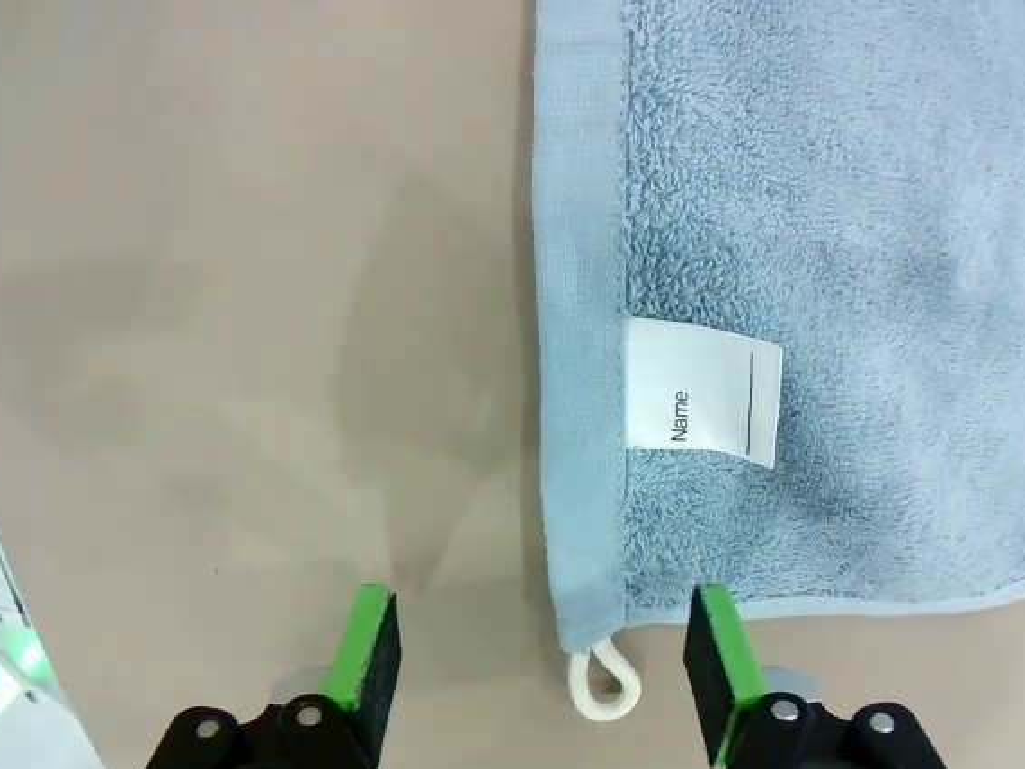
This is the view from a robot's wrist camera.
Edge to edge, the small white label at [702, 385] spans 3.4 cm.
